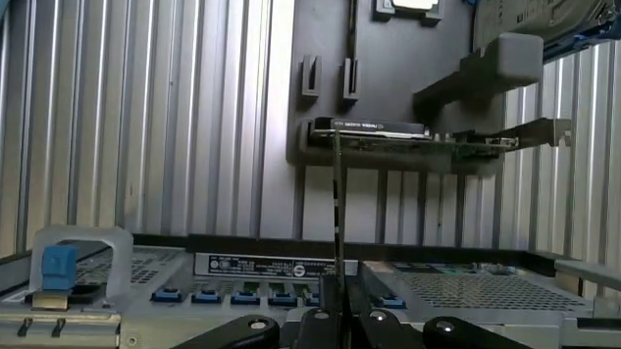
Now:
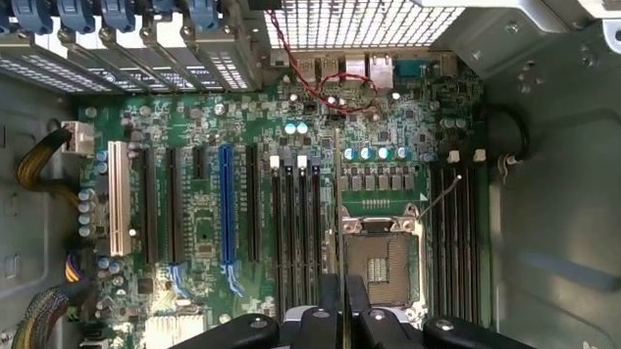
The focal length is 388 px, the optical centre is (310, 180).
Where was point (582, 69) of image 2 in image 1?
out of view
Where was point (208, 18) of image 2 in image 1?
hidden
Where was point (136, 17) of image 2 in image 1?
hidden
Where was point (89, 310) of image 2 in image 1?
out of view
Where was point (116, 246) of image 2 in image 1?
out of view
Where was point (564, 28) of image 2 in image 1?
out of view
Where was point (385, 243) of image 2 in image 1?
out of view
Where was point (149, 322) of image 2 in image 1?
out of view
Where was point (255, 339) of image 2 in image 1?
on the gripper
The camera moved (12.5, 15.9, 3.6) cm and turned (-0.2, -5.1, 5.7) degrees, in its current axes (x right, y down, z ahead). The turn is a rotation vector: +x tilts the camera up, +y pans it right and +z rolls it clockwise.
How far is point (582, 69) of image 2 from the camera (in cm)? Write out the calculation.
Match in image 1: out of view, so can't triangulate
Estimated depth: about 20.1 cm
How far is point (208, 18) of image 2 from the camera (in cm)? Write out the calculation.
Match in image 1: hidden, so can't triangulate
Estimated depth: about 18.6 cm
